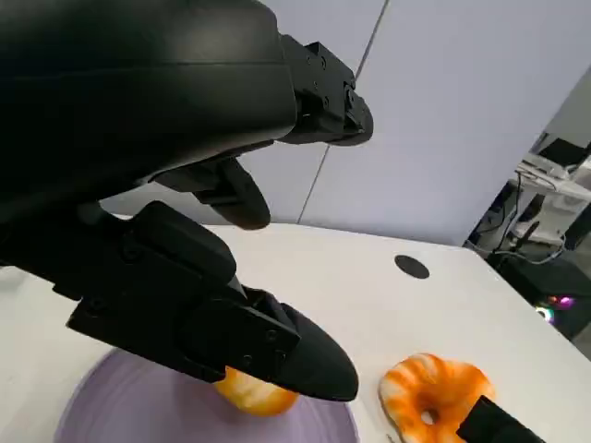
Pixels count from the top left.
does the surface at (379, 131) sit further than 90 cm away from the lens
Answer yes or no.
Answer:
no
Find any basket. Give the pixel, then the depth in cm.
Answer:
no basket in view
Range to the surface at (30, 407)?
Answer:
24.9 cm
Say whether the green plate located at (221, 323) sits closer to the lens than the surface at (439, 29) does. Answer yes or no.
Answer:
not visible
